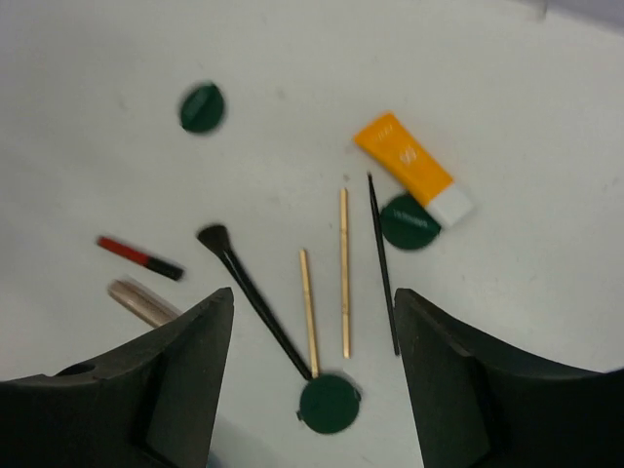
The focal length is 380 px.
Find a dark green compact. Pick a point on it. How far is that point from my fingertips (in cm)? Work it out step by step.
Where the fingertips would meet: at (311, 297), depth: about 14.9 cm
Dark green compact: at (409, 221), depth: about 33.4 cm
Ahead = object depth - fingertip depth = 33.4 - 14.9 = 18.5 cm
Right of the fingertips: about 8.3 cm
Down from the fingertips: about -3.6 cm
Straight-line distance = sqrt(ahead^2 + right^2 + down^2) = sqrt(18.5^2 + 8.3^2 + (-3.6)^2) = 20.6 cm
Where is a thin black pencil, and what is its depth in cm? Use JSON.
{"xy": [383, 264], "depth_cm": 34.2}
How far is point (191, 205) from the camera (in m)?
0.39
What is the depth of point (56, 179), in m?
0.43
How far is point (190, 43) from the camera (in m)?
0.40
